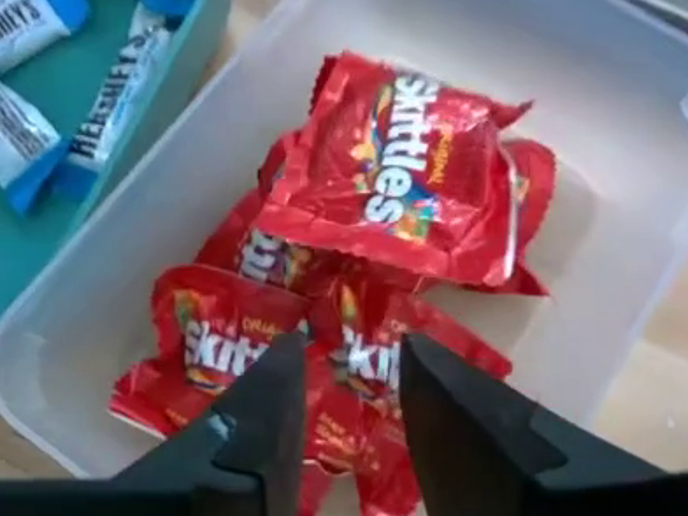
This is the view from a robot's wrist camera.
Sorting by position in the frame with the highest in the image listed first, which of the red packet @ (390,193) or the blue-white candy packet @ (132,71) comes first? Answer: the blue-white candy packet
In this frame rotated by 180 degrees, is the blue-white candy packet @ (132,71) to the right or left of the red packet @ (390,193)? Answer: right
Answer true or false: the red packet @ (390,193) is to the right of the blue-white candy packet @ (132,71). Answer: true
